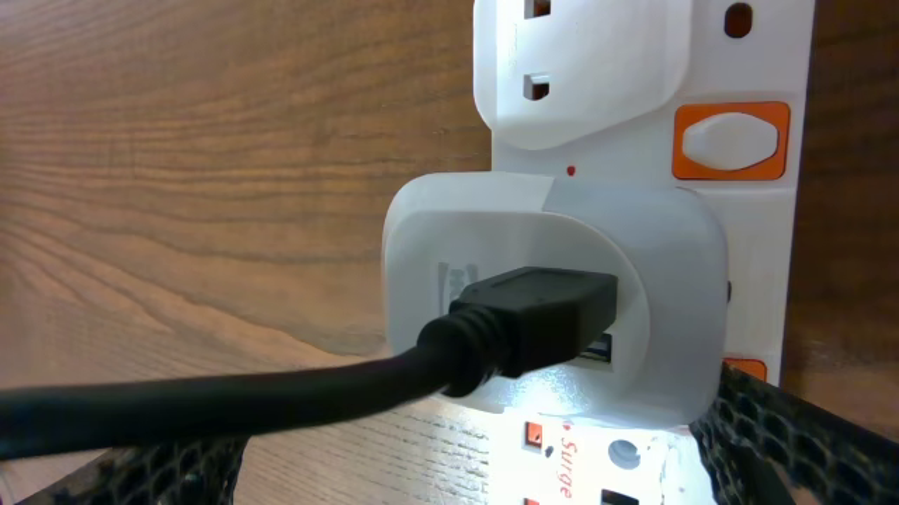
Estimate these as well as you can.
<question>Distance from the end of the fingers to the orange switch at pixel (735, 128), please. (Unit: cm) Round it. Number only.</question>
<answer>8</answer>
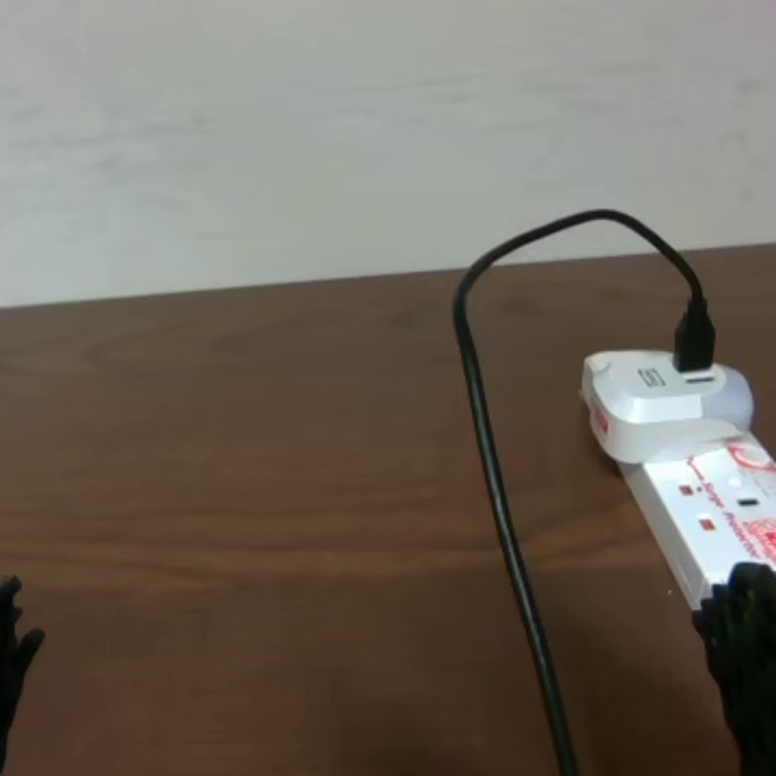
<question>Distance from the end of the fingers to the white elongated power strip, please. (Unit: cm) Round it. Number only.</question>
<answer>25</answer>
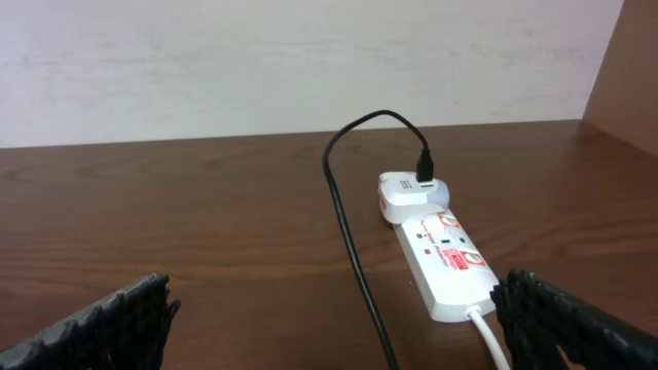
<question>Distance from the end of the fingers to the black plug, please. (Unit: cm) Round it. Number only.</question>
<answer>28</answer>
